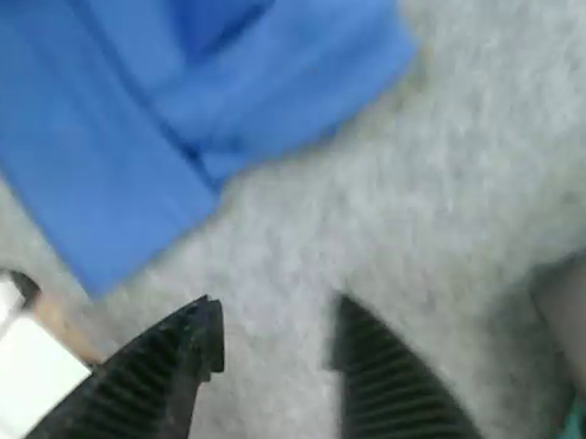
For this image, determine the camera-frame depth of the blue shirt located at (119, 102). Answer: 7.0 inches
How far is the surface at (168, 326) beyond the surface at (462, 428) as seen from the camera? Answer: 1.1 inches
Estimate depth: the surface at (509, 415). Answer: 9.8 inches
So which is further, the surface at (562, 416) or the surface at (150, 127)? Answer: the surface at (562, 416)
